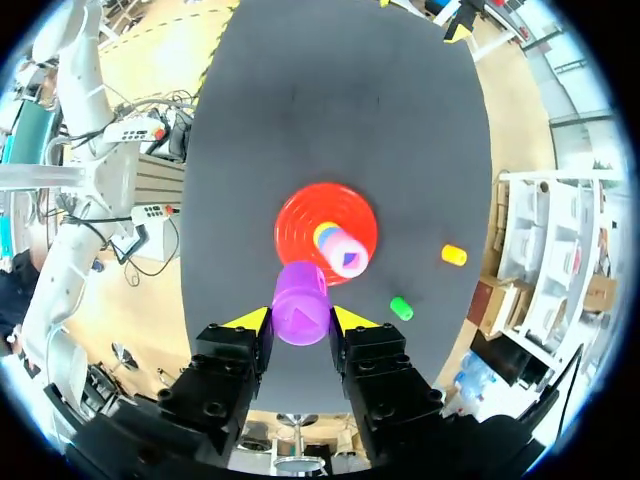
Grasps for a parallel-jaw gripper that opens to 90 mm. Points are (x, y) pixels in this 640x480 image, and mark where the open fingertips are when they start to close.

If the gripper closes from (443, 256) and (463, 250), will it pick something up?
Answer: Yes

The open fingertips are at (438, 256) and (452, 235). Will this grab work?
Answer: No

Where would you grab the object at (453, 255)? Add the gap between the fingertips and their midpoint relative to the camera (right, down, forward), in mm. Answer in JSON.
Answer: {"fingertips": [[448, 266], [456, 242]], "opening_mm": 51, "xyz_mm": [292, 43, 356]}

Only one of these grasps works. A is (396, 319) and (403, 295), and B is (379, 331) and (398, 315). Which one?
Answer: A

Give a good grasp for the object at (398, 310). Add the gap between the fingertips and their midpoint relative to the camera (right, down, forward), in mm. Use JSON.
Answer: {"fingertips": [[391, 315], [410, 298]], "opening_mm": 49, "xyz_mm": [178, 142, 363]}

